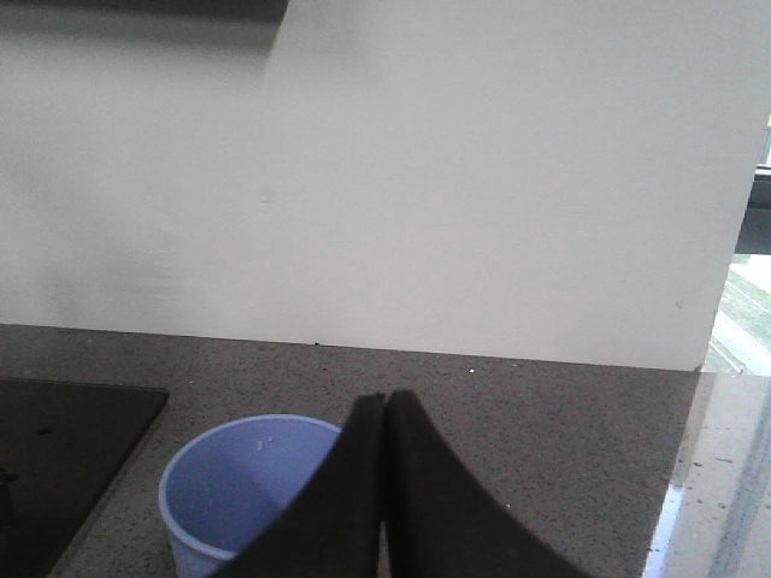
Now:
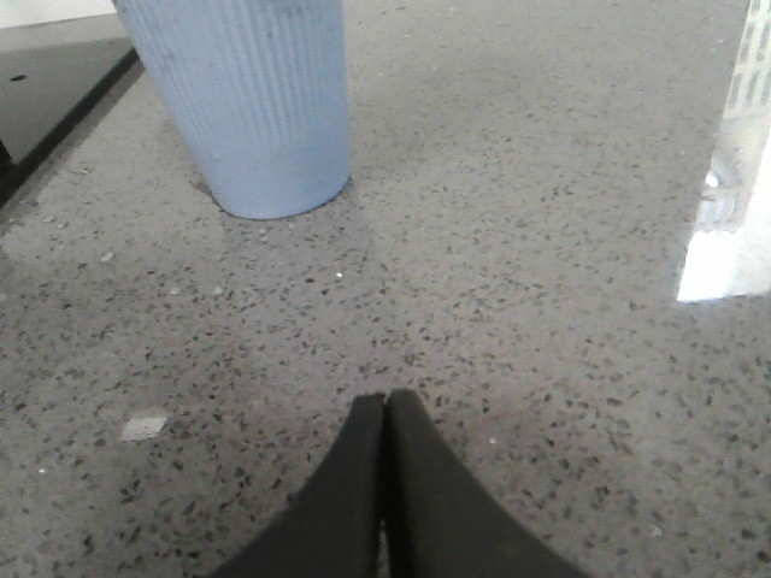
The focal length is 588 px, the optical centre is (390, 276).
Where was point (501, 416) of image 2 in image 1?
out of view
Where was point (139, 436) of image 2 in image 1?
out of view
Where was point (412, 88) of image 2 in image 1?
hidden
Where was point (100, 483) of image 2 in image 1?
out of view
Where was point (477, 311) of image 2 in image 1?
out of view
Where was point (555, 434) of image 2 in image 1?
out of view
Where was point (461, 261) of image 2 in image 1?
out of view
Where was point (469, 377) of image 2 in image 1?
out of view
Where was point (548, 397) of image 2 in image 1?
out of view
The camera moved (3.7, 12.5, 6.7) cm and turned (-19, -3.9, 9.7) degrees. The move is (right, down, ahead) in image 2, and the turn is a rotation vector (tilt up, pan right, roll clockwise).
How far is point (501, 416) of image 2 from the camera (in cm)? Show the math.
Match in image 1: out of view, so can't triangulate
Depth by eye ≈ 14.5 cm
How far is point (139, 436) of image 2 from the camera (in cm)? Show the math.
Match in image 1: out of view, so can't triangulate
Depth by eye ≈ 15.4 cm
